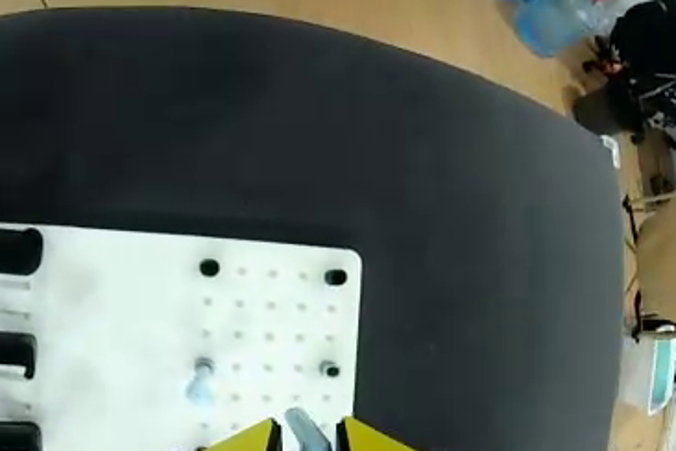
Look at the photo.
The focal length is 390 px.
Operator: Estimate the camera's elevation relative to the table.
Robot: roughly 0.249 m
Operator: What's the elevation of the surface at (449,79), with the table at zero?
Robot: roughly 0.000 m
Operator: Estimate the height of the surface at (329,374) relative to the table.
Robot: roughly 0.016 m
